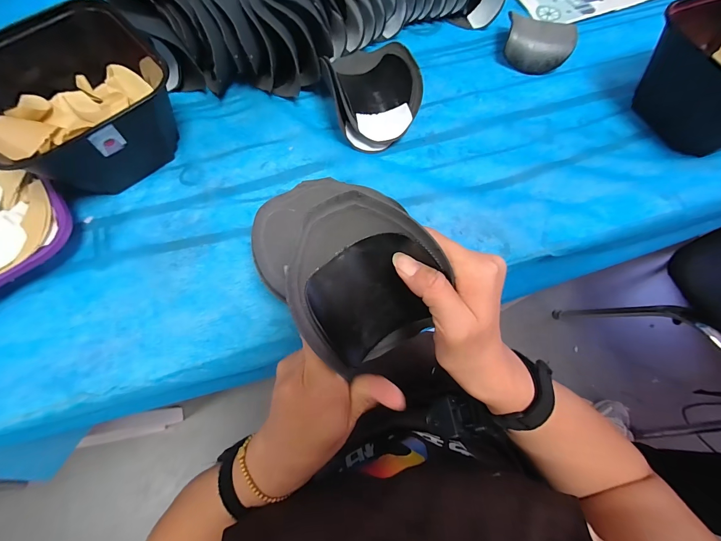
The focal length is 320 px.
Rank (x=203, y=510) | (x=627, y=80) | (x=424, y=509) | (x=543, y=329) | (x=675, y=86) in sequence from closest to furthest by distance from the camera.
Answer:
(x=424, y=509) → (x=203, y=510) → (x=675, y=86) → (x=627, y=80) → (x=543, y=329)

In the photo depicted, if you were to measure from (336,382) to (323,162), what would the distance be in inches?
10.89

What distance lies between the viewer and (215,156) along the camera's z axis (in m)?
0.407

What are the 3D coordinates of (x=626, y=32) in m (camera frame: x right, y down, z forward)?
(0.413, -0.369, 0.504)

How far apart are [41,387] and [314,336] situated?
0.969 ft

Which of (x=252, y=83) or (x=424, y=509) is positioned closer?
(x=424, y=509)

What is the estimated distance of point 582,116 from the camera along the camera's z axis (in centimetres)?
44.2

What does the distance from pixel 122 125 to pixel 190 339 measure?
22.0 centimetres

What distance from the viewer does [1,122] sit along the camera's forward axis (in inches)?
12.59

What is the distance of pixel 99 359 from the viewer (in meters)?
0.321

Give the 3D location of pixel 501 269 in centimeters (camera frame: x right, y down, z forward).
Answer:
(9.1, -0.1, 21.0)

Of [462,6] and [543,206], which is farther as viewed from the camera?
[462,6]

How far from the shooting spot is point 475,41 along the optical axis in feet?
1.609

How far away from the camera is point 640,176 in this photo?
15.58 inches

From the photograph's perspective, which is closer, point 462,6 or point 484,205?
point 484,205

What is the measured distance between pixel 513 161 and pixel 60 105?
20.83 inches

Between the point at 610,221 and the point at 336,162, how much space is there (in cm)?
32.9

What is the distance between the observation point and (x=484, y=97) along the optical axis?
44.6cm

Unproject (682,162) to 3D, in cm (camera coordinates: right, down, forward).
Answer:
(40.2, -13.4, 40.5)

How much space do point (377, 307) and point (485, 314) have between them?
7.9 centimetres

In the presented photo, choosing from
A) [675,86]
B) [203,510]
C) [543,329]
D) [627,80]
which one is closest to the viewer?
[203,510]

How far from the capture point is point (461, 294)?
0.202 m

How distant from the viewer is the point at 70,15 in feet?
1.147
